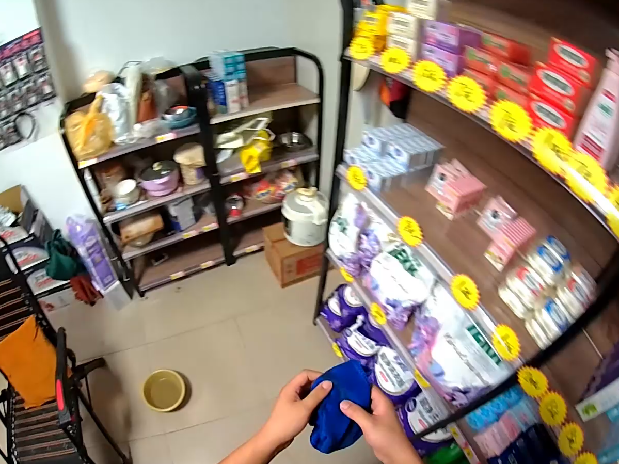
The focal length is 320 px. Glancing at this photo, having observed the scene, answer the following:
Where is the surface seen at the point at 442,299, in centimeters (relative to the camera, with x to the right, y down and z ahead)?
(43.7, 21.1, 94.5)

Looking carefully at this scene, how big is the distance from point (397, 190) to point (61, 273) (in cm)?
186.6

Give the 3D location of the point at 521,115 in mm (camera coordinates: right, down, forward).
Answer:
(398, -211, 455)

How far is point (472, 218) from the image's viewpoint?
0.898 meters

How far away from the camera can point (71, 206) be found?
138.9cm

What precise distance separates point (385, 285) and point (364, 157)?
45.9cm

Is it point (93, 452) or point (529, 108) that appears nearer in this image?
point (529, 108)

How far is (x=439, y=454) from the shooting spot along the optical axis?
118.4 centimetres

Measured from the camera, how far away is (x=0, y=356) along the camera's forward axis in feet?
2.896

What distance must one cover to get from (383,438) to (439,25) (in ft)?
2.687

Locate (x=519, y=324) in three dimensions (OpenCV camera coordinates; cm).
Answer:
(54.7, 22.3, 65.3)

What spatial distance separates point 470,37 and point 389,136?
506 mm

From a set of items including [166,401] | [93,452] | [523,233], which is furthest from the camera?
[166,401]

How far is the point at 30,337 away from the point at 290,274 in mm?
1567

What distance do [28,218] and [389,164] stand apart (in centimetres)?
198.3

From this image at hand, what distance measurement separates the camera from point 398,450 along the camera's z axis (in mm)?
373

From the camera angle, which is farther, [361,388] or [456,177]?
[456,177]

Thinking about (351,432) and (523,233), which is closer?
(351,432)

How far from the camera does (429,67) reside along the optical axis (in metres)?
0.610

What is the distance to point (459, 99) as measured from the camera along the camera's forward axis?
0.564 meters

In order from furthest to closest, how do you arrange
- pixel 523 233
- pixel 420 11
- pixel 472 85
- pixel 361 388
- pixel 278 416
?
pixel 523 233
pixel 420 11
pixel 472 85
pixel 361 388
pixel 278 416

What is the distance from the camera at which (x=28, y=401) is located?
2.974ft

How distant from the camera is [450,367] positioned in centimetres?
86.5
